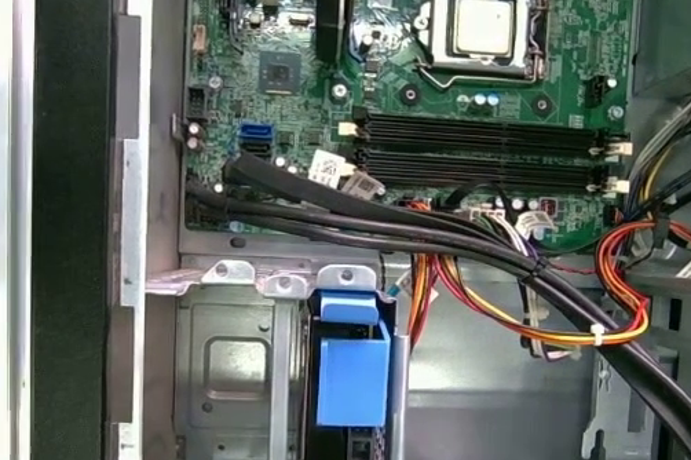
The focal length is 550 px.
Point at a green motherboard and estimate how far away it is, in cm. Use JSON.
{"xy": [255, 68], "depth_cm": 29.1}
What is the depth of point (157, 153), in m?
0.252
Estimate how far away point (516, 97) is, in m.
0.304
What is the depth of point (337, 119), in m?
0.296
